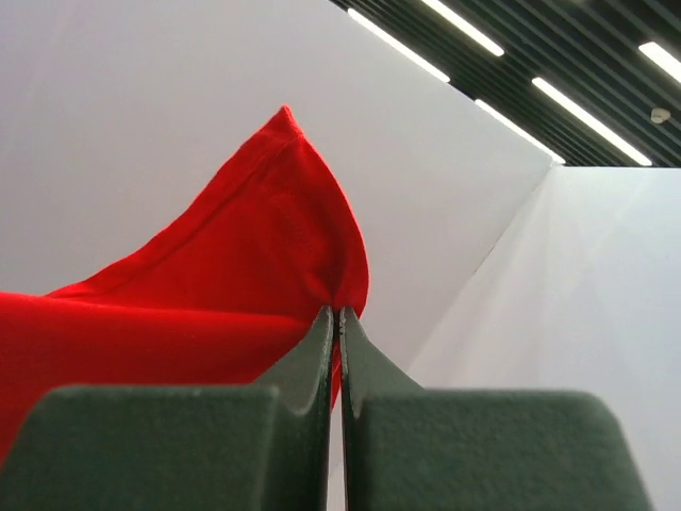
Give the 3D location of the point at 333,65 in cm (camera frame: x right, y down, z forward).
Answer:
(-1.2, -32.2, 68.8)

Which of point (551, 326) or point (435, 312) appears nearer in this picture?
point (551, 326)

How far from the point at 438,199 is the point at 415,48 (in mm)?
2638

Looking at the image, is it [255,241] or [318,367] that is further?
[255,241]

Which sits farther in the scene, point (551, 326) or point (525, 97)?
point (525, 97)

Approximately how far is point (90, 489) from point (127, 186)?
778 mm

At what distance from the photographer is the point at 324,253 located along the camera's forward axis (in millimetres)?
147

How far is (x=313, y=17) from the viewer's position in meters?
0.669

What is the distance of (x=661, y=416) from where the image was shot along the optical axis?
0.342 m

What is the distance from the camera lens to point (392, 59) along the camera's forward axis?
0.691 metres

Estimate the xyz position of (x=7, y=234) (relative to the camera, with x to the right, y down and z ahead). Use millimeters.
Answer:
(-579, -44, 718)

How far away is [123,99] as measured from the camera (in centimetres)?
67.9

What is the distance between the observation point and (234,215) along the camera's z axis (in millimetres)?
155

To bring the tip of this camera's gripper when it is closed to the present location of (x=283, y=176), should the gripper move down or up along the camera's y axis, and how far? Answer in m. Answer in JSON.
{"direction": "up", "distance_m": 0.049}

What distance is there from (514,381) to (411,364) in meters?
0.304

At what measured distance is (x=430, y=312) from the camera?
0.795 m

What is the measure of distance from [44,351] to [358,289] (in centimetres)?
10.4

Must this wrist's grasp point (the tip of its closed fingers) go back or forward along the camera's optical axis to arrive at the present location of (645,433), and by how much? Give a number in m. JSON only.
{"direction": "forward", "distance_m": 0.197}

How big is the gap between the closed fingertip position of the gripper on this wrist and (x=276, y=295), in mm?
23

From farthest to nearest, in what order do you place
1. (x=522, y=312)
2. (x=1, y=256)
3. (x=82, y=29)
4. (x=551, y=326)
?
1. (x=1, y=256)
2. (x=82, y=29)
3. (x=522, y=312)
4. (x=551, y=326)

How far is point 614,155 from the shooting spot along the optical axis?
310.4cm

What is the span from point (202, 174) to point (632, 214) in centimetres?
63.2

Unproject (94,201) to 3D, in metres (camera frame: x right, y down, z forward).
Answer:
(-0.425, -0.101, 0.714)

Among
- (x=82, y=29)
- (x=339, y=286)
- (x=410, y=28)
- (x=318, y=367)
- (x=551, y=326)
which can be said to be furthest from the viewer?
(x=410, y=28)

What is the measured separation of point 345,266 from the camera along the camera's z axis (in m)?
0.146

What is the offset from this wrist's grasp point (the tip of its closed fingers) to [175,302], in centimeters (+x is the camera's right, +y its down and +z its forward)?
(-6.2, -0.3, 1.0)

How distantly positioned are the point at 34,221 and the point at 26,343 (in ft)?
2.400
